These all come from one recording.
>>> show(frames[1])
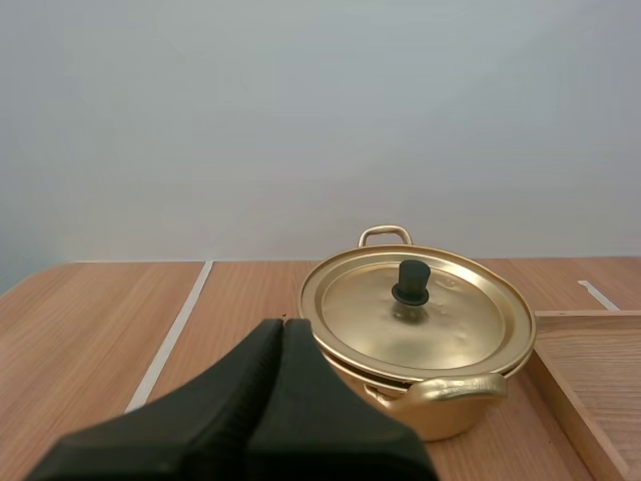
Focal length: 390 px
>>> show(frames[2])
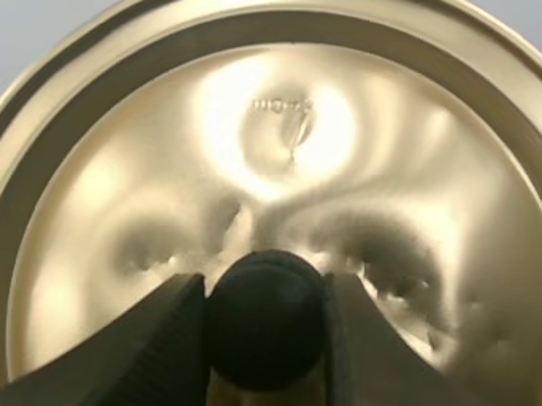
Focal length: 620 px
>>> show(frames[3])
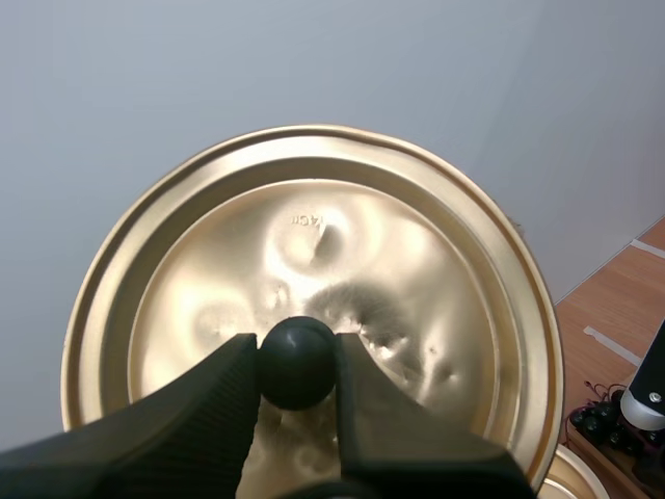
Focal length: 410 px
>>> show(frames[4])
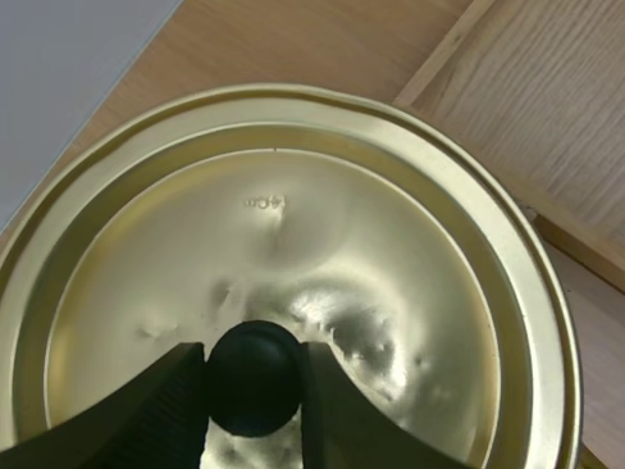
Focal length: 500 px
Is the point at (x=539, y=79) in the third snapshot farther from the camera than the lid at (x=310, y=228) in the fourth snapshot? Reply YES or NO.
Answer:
YES
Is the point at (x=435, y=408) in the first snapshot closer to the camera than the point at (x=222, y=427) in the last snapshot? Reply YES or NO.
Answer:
NO
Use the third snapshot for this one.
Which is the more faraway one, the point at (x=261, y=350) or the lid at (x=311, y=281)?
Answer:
the lid at (x=311, y=281)
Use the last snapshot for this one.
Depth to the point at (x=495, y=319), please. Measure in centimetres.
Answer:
14.6 centimeters
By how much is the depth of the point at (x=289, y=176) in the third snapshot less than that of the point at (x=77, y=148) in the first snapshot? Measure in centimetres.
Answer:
27.5 centimeters
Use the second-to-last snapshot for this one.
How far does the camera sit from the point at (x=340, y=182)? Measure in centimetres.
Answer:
15.9 centimeters
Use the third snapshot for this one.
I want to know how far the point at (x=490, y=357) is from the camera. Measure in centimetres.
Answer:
14.2 centimeters
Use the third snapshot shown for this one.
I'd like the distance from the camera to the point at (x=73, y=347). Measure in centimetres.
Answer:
14.7 centimeters
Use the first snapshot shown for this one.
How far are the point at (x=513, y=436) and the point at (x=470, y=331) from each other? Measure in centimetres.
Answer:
8.3 centimeters
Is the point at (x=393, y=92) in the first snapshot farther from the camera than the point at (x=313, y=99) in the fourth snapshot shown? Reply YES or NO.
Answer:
YES
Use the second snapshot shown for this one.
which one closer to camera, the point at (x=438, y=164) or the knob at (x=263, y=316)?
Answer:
the knob at (x=263, y=316)
